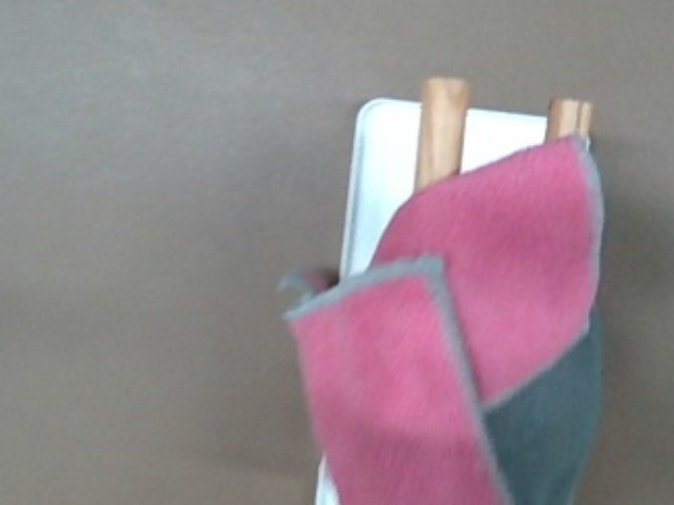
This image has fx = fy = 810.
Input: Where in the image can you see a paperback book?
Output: I can't find the paperback book in this picture.
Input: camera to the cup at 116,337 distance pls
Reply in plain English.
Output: This photo doesn't show any cup.
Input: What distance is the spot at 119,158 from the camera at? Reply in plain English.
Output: Its depth is about 38.8 cm.
